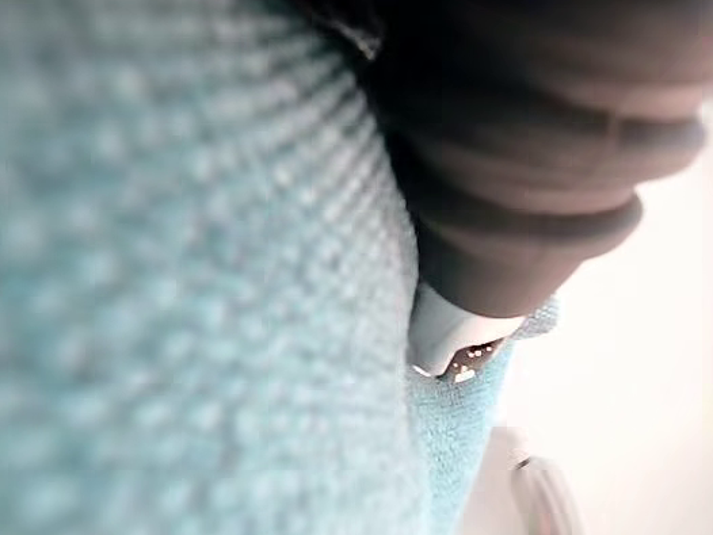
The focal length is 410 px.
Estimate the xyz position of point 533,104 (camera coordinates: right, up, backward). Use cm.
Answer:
(2.9, 2.7, -6.9)

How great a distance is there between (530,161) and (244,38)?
0.164 ft

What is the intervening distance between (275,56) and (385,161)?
2.5 centimetres

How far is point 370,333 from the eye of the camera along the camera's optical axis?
0.198 ft

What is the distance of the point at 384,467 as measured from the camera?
0.201 feet

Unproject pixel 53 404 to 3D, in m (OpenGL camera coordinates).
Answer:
(-0.023, -0.010, -0.031)

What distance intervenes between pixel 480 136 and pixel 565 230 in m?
0.023

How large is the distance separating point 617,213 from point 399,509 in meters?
0.061

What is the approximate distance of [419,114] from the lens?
0.225ft

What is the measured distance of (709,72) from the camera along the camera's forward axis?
0.049m

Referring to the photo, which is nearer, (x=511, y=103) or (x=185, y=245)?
(x=185, y=245)

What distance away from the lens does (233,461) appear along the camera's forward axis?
3.9 centimetres

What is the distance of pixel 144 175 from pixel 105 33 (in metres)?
0.012

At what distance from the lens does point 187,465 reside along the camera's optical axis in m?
0.037

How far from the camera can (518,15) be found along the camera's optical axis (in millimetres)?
49

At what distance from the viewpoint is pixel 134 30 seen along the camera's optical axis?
37mm

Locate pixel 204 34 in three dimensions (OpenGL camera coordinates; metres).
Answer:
(-0.015, 0.023, -0.042)

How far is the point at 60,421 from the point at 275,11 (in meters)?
0.047

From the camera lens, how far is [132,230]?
0.036 metres

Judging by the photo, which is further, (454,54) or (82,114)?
(454,54)

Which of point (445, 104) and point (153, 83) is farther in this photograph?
point (445, 104)
